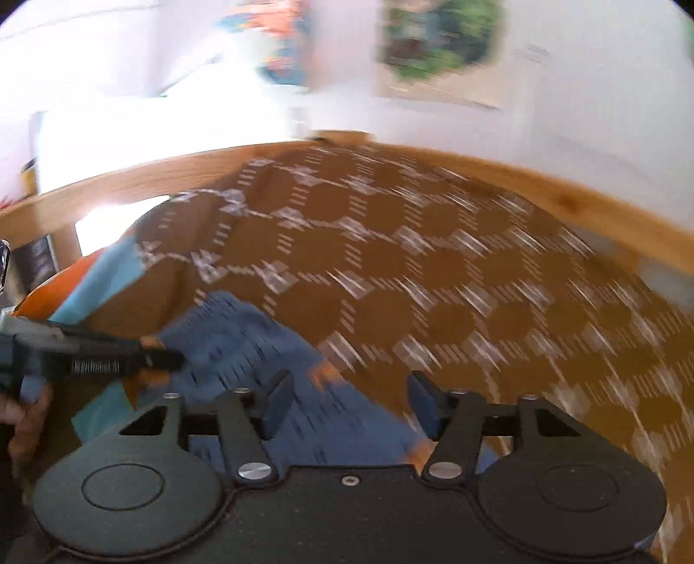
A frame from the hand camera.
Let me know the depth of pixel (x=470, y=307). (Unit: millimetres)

335 millimetres

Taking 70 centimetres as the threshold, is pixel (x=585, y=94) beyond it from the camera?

no

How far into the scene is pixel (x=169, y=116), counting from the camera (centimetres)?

123.5 centimetres

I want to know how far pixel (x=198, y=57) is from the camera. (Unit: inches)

36.8 inches

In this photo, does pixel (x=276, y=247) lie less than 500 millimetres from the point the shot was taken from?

yes

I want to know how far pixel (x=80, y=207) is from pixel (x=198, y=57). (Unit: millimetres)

1106 millimetres

